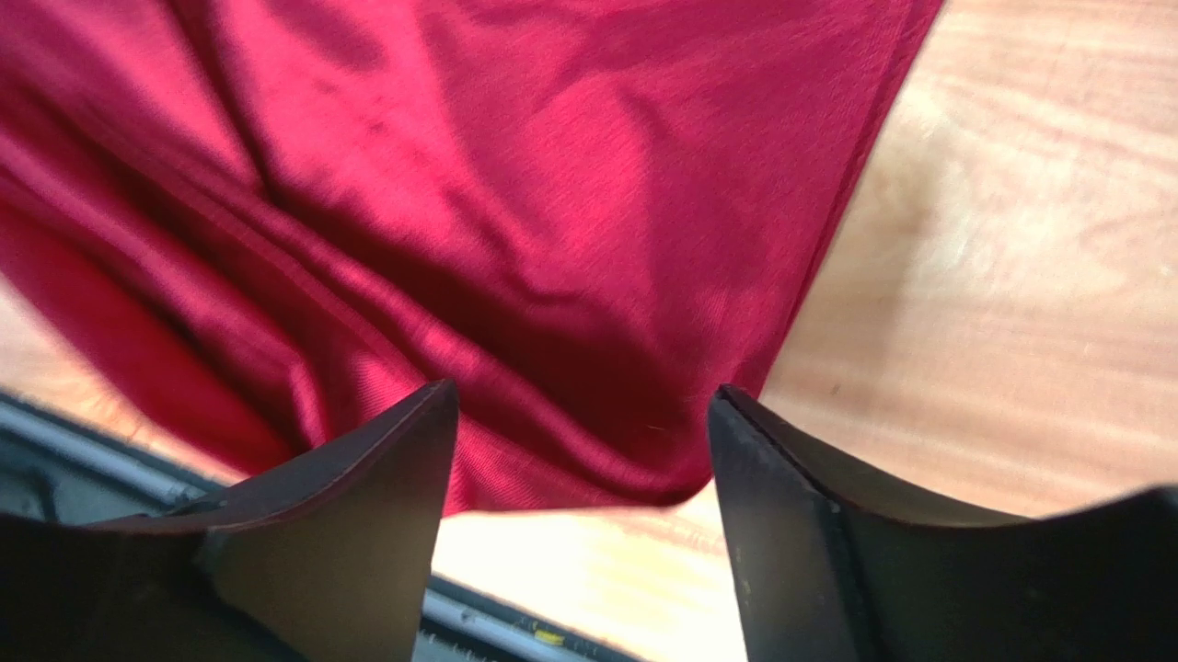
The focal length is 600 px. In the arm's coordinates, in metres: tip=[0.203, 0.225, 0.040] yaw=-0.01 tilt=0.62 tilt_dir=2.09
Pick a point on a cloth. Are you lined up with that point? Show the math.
Cloth: at (484, 207)
Where the gripper would land if lowered straight down: (610, 359)
Gap right in the image: about -0.037 m
Gap up in the image: about 0.043 m
Image right, in the arm's axes = (cos(yaw), sin(yaw)) = (cos(-0.01), sin(-0.01)) = (1.000, -0.010)
Image up, in the arm's axes = (-sin(yaw), cos(yaw)) = (0.010, 1.000)
Move = gap right * image right + gap up * image up = -0.037 * (1.000, -0.010) + 0.043 * (0.010, 1.000) = (-0.037, 0.043) m
New position = tip + move = (0.203, 0.225) + (-0.037, 0.043) = (0.166, 0.268) m
Distance to move = sqrt((-0.037)^2 + 0.043^2) = 0.057 m
Lined up (within 0.02 m)? 0.057 >= 0.02, so no
